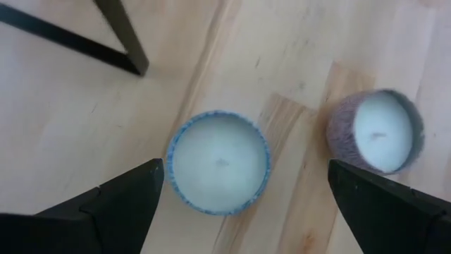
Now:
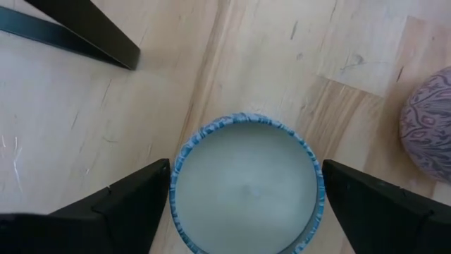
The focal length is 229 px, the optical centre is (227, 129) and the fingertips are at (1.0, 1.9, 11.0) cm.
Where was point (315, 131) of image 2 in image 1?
[269, 131]
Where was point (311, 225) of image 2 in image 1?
[262, 185]
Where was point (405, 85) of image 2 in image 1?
[331, 104]
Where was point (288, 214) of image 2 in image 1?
[246, 179]
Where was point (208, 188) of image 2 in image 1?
[193, 160]
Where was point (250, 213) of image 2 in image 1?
[221, 179]
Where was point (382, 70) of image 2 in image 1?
[317, 93]
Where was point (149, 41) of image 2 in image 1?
[155, 58]
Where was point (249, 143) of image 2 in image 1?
[223, 130]
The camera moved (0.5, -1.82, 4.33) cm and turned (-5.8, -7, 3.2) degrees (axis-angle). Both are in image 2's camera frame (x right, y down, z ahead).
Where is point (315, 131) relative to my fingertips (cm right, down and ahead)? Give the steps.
Same point in image 1: (269, 131)
Lens distortion: small
Without the rotation = (269, 131) rotated by (5.8, 7, -3.2) degrees = (298, 104)
Disparity in y = 104 - 131 = -27 px
Pixels from centre = 104 - 129 = -25 px
Depth = (focal length * move down - pixels from centre * move ahead) / disparity = (229 * (-1.82) - (-25) * 4.33) / (-27) = (-416.78 - (-108.25)) / (-27) = -308.53 / (-27) = 11.4 cm
Right of the camera = (x - centre x) * depth / focal length = (315 - 227) * 11.4 / 229 = 4.4 cm
Down from the camera = (y - centre y) * depth / focal length = (131 - 129) * 11.4 / 229 = 0.1 cm
From the fingertips = (right, down, depth) - fingertips = (4.4, 0.1, 11.4) - (1.0, 1.9, 11.0) = (3.4, -1.8, 0.4) cm
Between the fingers? maybe
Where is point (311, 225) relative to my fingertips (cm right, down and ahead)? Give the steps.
Same point in image 1: (262, 185)
Lens distortion: small
Without the rotation = (262, 185) rotated by (5.8, 7, -3.2) degrees = (293, 159)
Disparity in y = 159 - 225 = -66 px
Pixels from centre = 159 - 129 = 30 px
Depth = (focal length * move down - pixels from centre * move ahead) / disparity = (229 * (-1.82) - 30 * 4.33) / (-66) = (-416.78 - 129.9) / (-66) = -546.68 / (-66) = 8.3 cm
Right of the camera = (x - centre x) * depth / focal length = (311 - 227) * 8.3 / 229 = 3.0 cm
Down from the camera = (y - centre y) * depth / focal length = (225 - 129) * 8.3 / 229 = 3.5 cm
From the fingertips = (right, down, depth) - fingertips = (3.0, 3.5, 8.3) - (1.0, 1.9, 11.0) = (2.0, 1.6, -2.7) cm
Between the fingers? maybe
